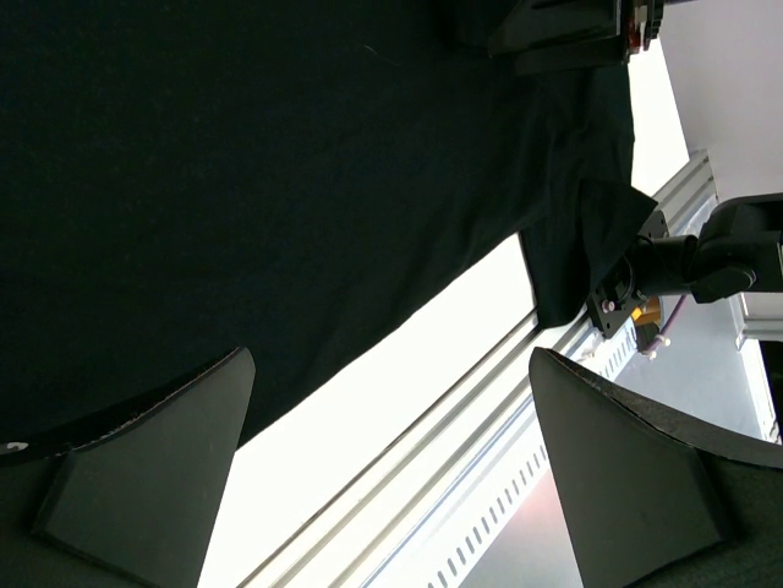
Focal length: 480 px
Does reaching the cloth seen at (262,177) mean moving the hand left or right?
Left
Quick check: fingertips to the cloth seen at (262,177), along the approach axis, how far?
14.7cm
